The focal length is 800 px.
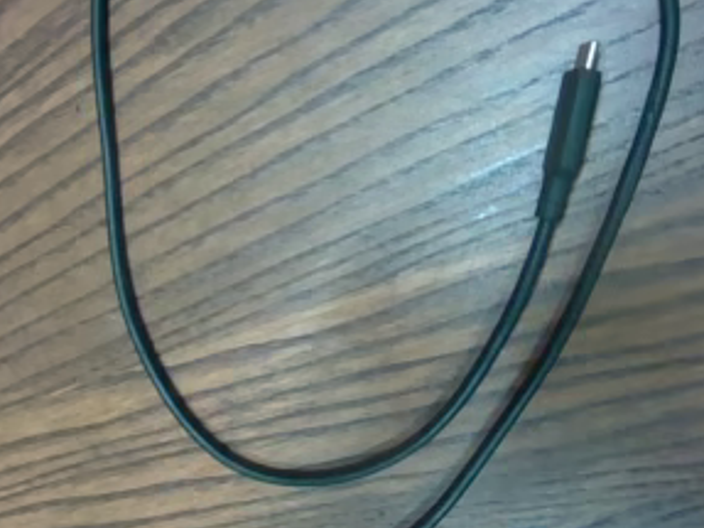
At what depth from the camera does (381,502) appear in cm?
21.7

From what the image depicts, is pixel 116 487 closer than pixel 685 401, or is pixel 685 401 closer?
pixel 685 401

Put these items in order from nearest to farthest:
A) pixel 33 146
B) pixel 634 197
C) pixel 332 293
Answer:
pixel 634 197 < pixel 332 293 < pixel 33 146

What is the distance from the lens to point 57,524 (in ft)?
0.81

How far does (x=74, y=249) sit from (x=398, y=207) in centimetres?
10.0

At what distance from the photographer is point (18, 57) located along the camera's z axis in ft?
0.78

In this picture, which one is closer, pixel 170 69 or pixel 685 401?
pixel 685 401

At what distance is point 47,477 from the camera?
0.812 ft

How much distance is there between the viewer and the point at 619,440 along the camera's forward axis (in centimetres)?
19.9

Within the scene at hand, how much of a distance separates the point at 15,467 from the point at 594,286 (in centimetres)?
18.8

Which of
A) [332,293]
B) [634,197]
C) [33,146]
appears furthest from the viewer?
[33,146]

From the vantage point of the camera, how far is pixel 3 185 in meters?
0.24

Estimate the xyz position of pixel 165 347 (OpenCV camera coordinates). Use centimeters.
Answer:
(-5.5, 2.5, 23.2)

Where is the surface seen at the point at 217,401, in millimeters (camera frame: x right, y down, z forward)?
(-39, 40, 228)

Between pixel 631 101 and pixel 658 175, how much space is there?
0.02 metres

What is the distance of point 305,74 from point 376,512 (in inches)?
4.73

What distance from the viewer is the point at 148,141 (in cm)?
22.8

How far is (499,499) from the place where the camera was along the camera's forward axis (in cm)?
20.8

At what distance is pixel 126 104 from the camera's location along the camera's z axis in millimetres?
229

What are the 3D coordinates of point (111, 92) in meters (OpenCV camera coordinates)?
(-0.070, -0.049, 0.230)

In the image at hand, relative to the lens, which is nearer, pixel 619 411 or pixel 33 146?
pixel 619 411

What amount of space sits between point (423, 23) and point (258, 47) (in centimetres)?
4.4

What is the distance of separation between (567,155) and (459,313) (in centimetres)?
4.7
